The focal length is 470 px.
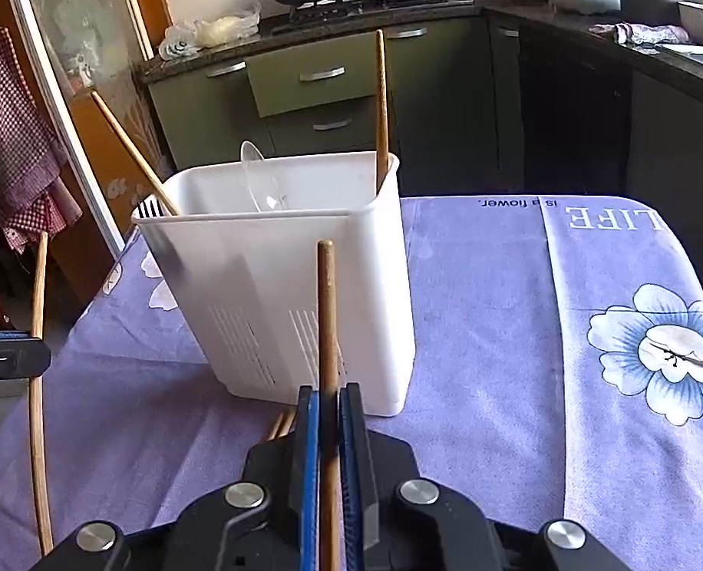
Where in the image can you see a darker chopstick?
(327, 336)

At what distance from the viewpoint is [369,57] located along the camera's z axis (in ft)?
4.72

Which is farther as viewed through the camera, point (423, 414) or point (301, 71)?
point (301, 71)

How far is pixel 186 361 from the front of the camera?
0.37 m

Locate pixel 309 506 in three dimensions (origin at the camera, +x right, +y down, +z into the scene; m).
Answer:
(-0.007, 0.041, 0.080)

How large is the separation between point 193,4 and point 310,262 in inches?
83.25

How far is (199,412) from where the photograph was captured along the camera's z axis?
327 millimetres

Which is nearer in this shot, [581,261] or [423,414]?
[423,414]

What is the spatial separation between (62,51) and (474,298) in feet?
4.30

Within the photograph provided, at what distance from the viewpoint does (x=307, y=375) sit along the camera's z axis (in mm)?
287

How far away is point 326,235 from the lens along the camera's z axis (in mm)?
209

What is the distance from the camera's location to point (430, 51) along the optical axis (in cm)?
150.9

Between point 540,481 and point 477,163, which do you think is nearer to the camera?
point 540,481

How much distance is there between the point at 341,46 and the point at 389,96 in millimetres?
274

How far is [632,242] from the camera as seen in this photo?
1.295 ft

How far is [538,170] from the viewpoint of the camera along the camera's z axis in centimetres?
141.3

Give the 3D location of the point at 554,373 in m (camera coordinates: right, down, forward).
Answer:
(0.140, 0.059, 0.299)
